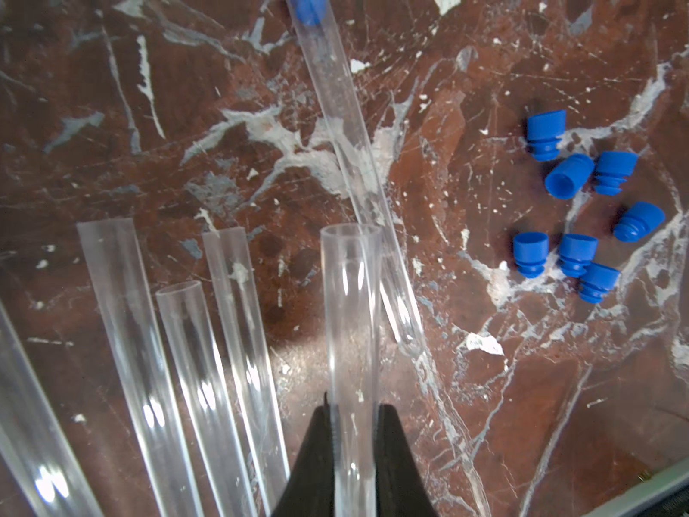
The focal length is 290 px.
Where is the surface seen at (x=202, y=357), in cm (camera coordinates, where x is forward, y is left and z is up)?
(12.6, 6.0, -3.9)

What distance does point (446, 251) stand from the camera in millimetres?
145

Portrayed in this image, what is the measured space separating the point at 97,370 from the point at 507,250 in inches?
7.61

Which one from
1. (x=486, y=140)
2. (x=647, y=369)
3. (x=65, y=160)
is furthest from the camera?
(x=647, y=369)

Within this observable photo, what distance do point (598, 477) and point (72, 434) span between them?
0.314 meters

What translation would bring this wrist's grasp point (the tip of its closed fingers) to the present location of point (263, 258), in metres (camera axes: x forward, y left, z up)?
(0.030, 0.038, 0.050)

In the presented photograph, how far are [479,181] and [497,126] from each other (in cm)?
2.6

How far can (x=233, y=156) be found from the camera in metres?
0.117

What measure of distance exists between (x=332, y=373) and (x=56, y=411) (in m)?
0.109

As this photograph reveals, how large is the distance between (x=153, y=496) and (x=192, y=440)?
1.12 inches

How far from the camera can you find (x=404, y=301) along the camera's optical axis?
143mm

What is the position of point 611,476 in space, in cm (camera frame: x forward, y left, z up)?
(20.5, -19.6, -15.0)

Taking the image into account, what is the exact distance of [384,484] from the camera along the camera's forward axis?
6.4cm

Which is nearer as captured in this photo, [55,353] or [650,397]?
[55,353]

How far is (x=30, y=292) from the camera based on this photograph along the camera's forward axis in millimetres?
109

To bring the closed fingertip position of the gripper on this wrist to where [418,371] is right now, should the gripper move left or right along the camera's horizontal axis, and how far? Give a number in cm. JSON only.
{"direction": "right", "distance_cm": 3.5}

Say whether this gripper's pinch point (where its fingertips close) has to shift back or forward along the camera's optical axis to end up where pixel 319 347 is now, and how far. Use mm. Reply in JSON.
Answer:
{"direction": "forward", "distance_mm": 42}

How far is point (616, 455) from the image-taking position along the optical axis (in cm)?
20.2

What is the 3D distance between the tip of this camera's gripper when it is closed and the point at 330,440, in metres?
0.020

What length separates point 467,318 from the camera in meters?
0.154

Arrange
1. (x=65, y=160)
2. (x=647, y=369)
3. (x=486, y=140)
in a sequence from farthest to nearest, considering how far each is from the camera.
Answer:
1. (x=647, y=369)
2. (x=486, y=140)
3. (x=65, y=160)

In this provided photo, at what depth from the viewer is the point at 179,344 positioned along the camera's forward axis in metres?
0.123

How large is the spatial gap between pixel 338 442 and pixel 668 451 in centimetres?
30.3

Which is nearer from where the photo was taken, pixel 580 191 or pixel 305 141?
pixel 305 141

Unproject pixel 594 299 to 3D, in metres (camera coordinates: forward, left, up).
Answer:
(0.158, -0.142, -0.022)

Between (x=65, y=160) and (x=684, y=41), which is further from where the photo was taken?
(x=684, y=41)

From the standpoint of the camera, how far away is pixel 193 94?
0.110 meters
